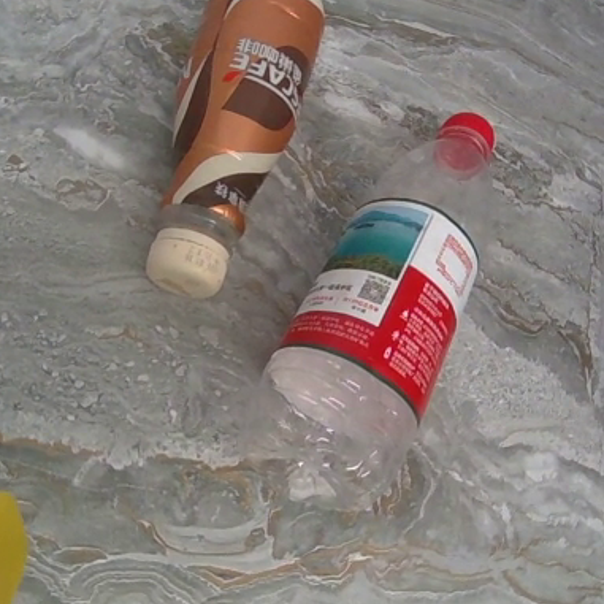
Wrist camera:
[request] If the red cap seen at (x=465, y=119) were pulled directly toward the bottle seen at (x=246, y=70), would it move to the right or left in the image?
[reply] left
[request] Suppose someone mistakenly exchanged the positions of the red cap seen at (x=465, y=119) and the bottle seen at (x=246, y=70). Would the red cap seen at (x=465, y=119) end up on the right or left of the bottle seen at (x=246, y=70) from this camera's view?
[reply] left
